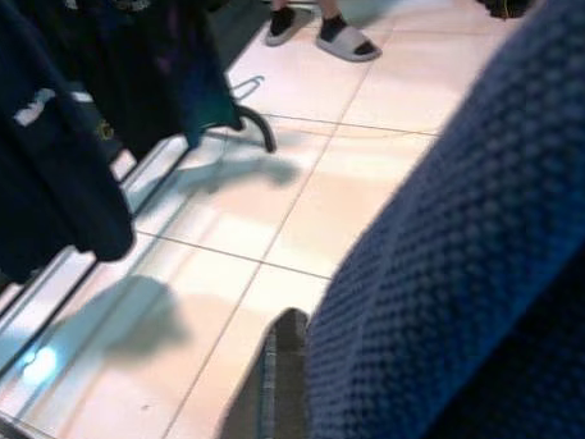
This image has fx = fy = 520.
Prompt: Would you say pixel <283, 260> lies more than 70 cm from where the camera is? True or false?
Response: True.

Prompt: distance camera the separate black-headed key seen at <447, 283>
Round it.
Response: Not in view.

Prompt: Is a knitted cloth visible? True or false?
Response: True.

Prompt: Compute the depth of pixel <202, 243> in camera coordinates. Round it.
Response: 126 cm.

